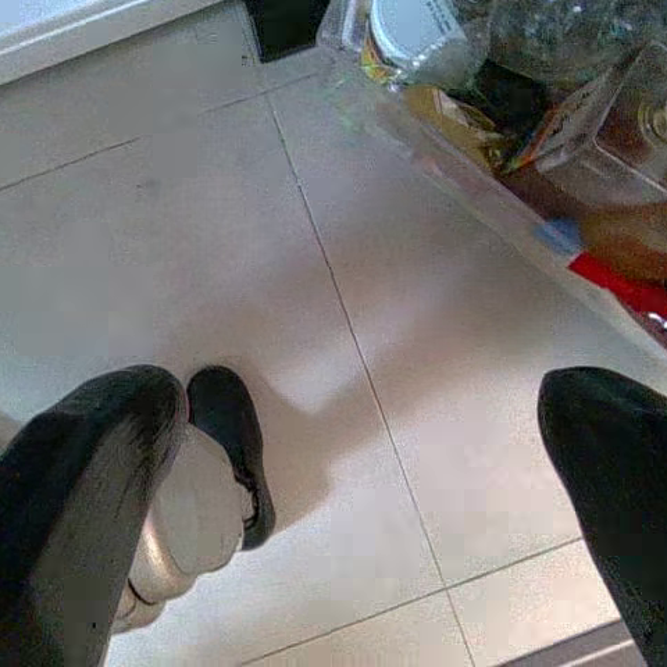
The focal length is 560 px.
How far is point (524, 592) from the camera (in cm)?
63.1
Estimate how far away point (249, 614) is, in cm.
64.8
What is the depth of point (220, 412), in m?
0.594
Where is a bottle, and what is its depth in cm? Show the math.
Location: (431, 42)
Opposite edges: (366, 45), (488, 45)
Size in the image = 488 - 366 = 122 px
Physical size ≈ 8.2 cm
Depth = focal length · physical size / size in the image = 560 · 8.2 / 122 = 37.6 cm
